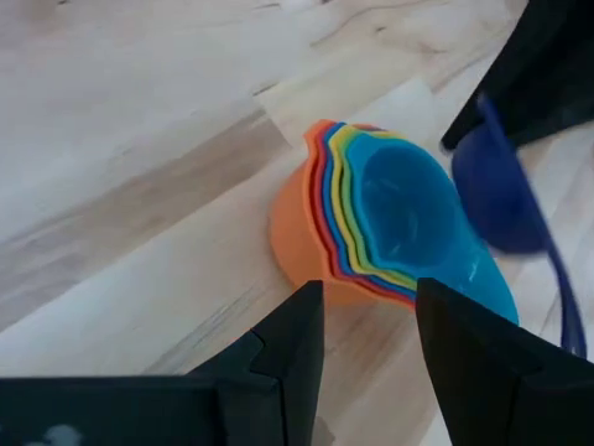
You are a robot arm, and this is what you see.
> Okay, the surface at [100, 286] versus the surface at [416, 346]: which one's closer to the camera?
the surface at [100, 286]
> Okay, the surface at [1, 288] versus the surface at [397, 122]: which one's closer to the camera?
the surface at [1, 288]
> Okay, the surface at [417, 397] versus the surface at [213, 317]: which one's closer to the camera?
the surface at [213, 317]
> Would you say the surface at [124, 212] sits under 29 cm away from the camera? Yes or no?
yes
